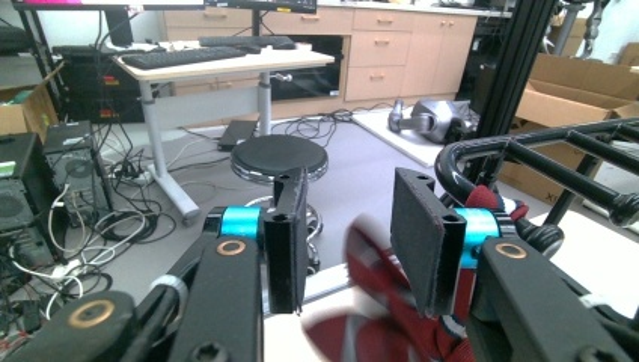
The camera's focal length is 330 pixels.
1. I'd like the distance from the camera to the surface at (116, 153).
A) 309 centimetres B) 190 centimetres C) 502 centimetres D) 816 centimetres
B
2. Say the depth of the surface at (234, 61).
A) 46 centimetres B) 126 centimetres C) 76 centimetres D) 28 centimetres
B
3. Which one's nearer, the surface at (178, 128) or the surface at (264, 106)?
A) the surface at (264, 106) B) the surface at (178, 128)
A
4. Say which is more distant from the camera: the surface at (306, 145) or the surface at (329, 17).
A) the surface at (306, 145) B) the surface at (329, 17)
B
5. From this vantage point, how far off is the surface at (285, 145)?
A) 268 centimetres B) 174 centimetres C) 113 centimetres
C
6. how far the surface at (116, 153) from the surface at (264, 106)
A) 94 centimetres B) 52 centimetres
A
